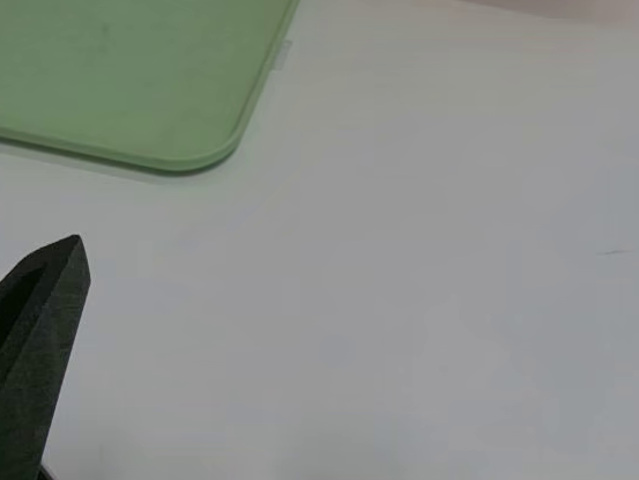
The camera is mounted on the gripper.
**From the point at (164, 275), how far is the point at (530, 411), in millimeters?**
I get 170 mm.

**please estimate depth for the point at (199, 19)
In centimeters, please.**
Depth: 47.1 cm.

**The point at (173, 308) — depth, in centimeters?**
Roughly 32.7 cm.

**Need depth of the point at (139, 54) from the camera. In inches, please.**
Close to 17.4 in.

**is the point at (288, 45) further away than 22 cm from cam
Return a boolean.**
True

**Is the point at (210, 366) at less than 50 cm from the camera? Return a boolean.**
True

